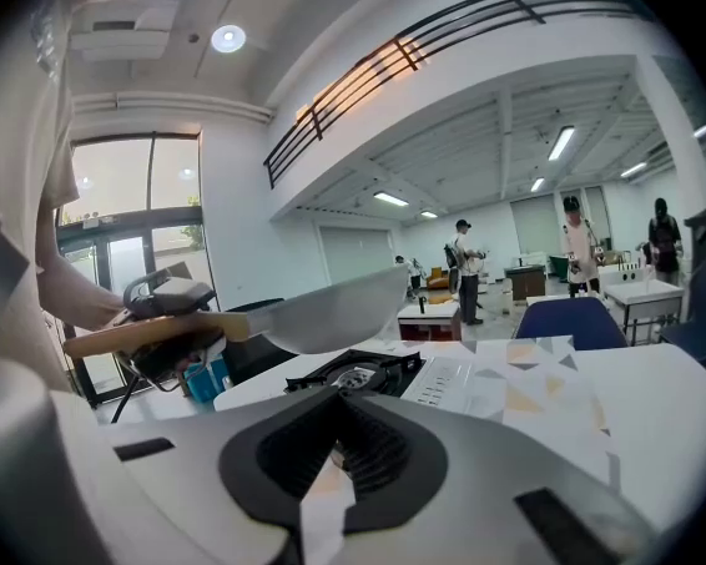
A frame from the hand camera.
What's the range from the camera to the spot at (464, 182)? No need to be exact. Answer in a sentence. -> Along the camera's viewing axis, the spot at (464, 182) is 3.9 m out.
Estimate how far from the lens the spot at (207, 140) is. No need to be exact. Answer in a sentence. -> As far as I can tell, the spot at (207, 140) is 2.6 m from the camera.
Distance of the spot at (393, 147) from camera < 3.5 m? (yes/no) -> Yes.
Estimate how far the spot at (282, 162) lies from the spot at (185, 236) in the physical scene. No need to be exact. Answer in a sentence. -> The spot at (185, 236) and the spot at (282, 162) sit about 2.2 m from each other.
